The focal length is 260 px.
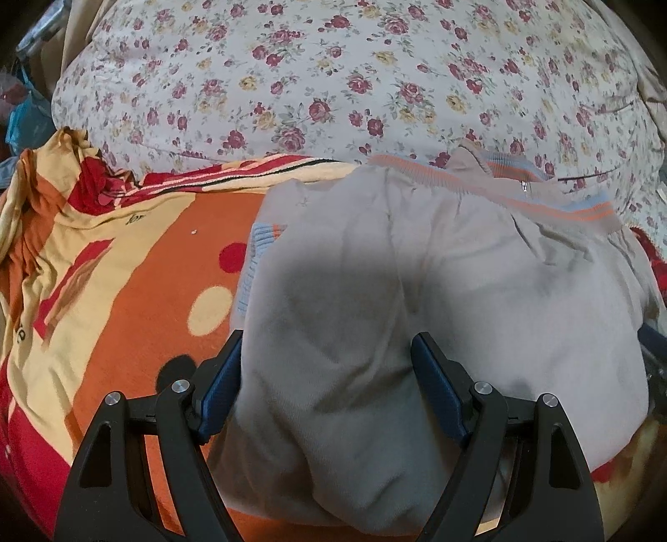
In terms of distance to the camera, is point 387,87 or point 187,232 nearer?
point 187,232

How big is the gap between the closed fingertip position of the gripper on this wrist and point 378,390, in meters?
0.042

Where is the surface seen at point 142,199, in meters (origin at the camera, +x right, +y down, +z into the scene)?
(-0.250, -0.099, 0.265)

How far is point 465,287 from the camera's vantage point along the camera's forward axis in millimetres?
127

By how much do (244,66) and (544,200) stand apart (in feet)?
1.303

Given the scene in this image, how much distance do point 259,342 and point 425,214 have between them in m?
0.129

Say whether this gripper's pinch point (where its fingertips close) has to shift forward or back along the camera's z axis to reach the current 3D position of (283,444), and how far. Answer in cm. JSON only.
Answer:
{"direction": "back", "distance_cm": 5.2}

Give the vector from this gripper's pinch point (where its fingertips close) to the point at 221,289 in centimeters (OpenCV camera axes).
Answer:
(-7.4, -2.4, 3.3)

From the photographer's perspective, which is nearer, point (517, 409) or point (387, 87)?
point (517, 409)

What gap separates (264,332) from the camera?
95mm

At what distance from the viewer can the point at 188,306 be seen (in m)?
0.152

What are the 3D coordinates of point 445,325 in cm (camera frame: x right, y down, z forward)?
(5.8, 2.6, 11.9)

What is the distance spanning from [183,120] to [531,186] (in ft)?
1.475

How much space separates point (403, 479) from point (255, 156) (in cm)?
33.2

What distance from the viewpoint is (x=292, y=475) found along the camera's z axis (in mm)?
73

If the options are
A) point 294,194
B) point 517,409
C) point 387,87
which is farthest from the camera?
point 387,87

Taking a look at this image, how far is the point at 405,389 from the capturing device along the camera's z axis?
0.321 feet

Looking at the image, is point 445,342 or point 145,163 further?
point 145,163

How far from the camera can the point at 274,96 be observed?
252 mm

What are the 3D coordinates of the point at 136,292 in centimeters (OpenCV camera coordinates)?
(-15.0, 1.5, 15.8)

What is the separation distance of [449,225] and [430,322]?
7.0cm

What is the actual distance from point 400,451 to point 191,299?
15.3cm

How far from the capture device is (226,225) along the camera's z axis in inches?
8.60

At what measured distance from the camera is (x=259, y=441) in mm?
78

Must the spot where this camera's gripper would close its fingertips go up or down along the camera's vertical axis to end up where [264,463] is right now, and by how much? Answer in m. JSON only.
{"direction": "down", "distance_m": 0.036}

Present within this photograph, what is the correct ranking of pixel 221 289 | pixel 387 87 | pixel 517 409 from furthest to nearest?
pixel 387 87, pixel 221 289, pixel 517 409

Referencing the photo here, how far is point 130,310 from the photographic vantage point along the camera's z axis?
145mm
